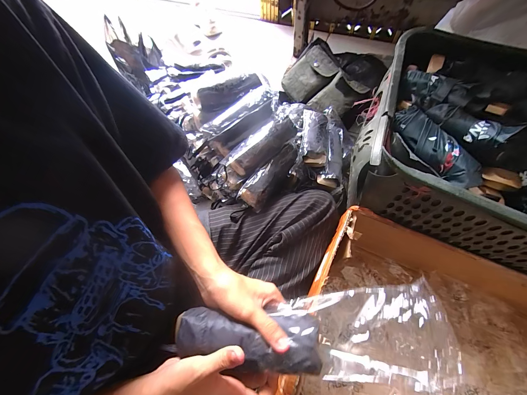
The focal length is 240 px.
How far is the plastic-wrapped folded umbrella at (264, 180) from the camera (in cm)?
54.0
